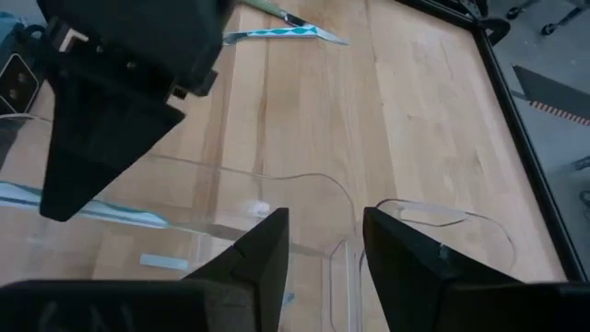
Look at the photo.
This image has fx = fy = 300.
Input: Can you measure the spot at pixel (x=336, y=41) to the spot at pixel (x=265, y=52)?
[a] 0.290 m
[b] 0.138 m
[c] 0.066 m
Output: b
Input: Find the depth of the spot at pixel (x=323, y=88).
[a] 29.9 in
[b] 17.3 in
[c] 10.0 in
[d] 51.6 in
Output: b
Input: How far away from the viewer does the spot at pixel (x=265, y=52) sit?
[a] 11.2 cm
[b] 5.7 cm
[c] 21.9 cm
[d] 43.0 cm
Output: d
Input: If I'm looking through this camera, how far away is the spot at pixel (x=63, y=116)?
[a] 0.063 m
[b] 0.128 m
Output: b
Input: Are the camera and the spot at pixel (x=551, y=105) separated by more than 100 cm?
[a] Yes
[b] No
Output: a
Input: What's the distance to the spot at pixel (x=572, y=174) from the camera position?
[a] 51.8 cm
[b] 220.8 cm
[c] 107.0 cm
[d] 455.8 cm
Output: b
